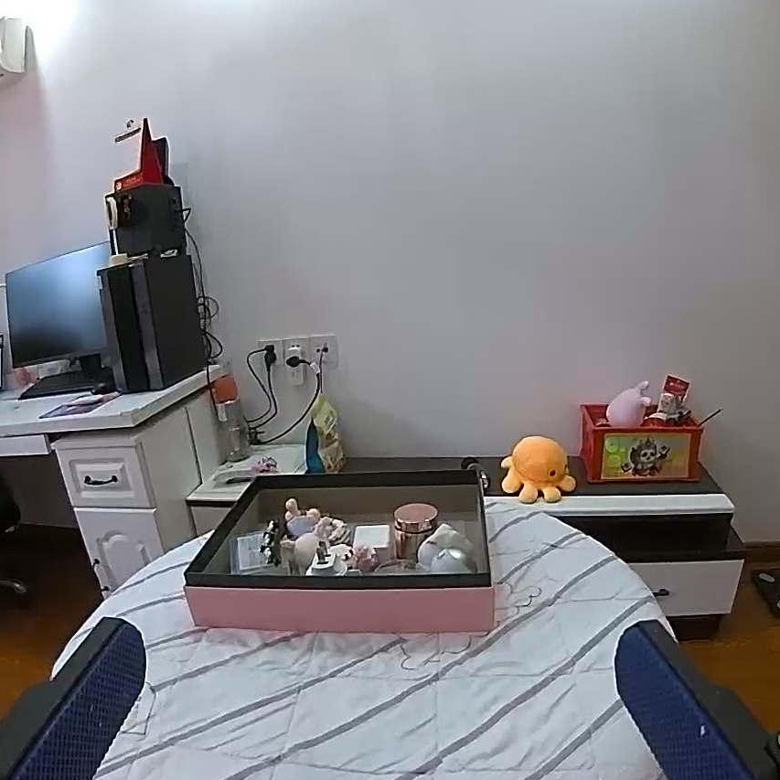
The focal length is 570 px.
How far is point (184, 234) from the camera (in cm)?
155.5
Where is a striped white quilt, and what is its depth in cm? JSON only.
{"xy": [369, 745], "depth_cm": 36.2}
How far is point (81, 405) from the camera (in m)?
1.432
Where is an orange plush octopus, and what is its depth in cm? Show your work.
Location: (536, 468)
Endpoints: (503, 470), (569, 470)
Size in pixels = 569 - 503 = 66 px
Real size ≈ 17.5 cm
Distance from the camera = focal length × real size / size in pixels = 570 × 17.5 / 66 = 151.1 cm
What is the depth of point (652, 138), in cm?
128.2
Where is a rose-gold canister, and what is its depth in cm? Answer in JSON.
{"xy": [412, 528], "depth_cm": 56.4}
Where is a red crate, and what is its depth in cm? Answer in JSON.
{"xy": [641, 445], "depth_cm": 139.5}
